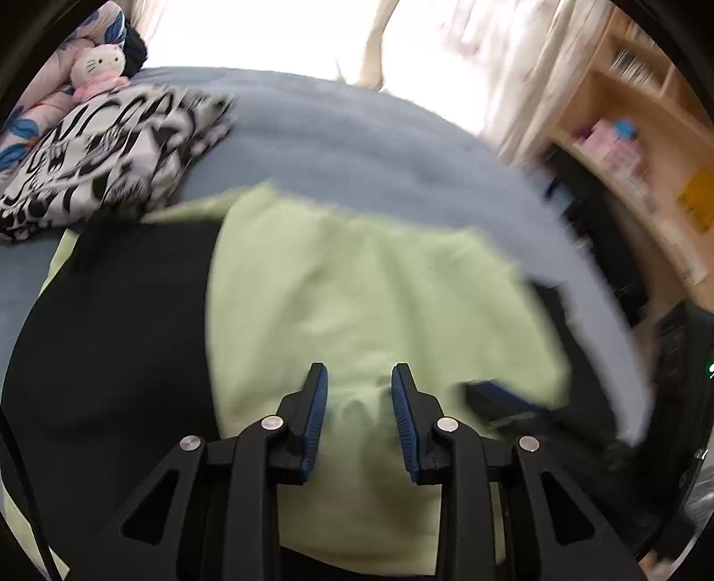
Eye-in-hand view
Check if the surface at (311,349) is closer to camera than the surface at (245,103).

Yep

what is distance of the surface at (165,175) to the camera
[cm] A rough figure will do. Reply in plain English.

Maybe 17 centimetres.

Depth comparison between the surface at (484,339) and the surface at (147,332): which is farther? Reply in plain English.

The surface at (484,339) is deeper.

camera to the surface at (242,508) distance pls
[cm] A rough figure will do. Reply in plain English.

Maybe 4 centimetres.

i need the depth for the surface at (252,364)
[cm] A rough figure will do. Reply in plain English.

About 12 centimetres from the camera.

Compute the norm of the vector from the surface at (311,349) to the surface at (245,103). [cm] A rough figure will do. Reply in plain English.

Best guess: 48 centimetres.

